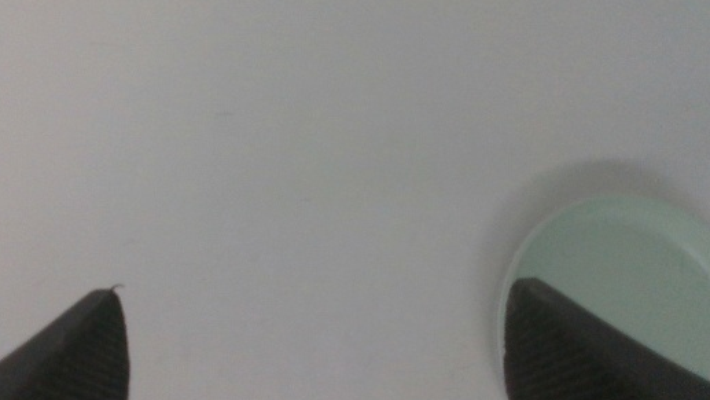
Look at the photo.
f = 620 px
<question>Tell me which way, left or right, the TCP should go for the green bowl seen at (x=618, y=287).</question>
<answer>Right</answer>
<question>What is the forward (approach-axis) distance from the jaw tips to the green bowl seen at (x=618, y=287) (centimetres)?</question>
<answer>26 cm</answer>
